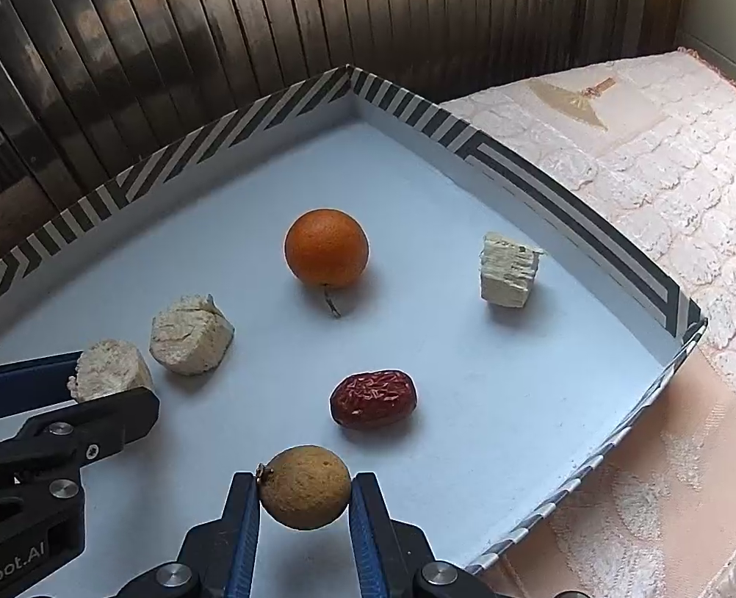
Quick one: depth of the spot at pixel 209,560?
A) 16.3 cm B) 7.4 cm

B)

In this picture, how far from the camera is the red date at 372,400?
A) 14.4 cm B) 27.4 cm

A)

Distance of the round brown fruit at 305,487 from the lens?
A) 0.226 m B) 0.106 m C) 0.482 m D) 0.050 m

B)

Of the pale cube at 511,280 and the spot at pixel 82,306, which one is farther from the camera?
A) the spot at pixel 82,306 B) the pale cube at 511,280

A)

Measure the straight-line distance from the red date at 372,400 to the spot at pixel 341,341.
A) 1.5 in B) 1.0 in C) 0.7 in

A)

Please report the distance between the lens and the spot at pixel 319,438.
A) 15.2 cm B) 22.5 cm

A)

